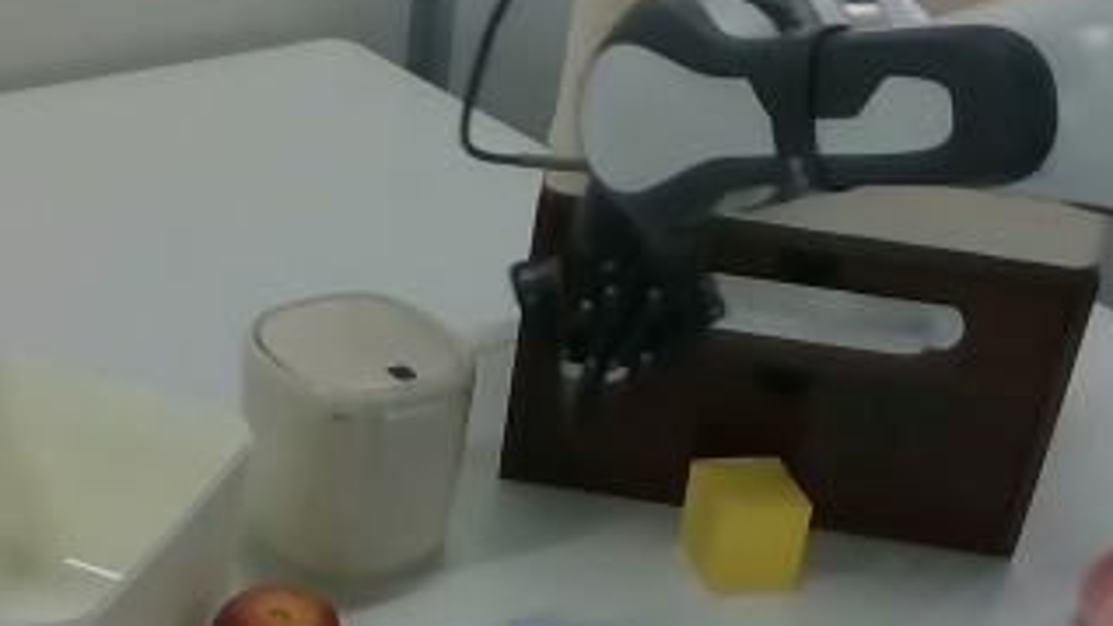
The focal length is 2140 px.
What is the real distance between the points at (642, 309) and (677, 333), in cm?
3.5
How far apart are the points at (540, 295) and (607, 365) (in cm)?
7.5
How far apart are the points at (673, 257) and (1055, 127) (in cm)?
35.0
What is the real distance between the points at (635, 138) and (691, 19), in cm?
5.6
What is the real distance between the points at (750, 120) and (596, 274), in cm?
28.1
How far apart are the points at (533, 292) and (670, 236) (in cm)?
8.8
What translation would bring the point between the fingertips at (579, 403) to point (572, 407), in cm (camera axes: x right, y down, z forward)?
-0.5, 0.3, -1.2
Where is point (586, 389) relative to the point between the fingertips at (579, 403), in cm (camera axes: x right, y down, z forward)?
0.2, -0.6, -2.2
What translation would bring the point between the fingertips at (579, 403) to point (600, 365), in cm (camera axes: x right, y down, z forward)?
1.0, -2.0, -2.8
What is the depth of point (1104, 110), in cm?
78.7
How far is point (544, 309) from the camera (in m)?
1.181
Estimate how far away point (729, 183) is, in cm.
92.3
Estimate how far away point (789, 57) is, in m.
0.871
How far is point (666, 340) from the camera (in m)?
1.211
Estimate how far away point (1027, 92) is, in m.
0.793
